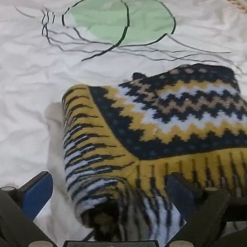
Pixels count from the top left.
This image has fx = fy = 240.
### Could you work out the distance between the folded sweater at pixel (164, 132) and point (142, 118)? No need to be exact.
1 inch.

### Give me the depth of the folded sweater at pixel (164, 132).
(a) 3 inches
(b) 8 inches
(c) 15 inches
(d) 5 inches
(b) 8 inches

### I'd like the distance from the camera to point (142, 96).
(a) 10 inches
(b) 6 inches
(a) 10 inches

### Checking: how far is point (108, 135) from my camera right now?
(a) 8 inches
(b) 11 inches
(a) 8 inches

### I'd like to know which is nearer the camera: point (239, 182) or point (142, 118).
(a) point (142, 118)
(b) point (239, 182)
(b) point (239, 182)

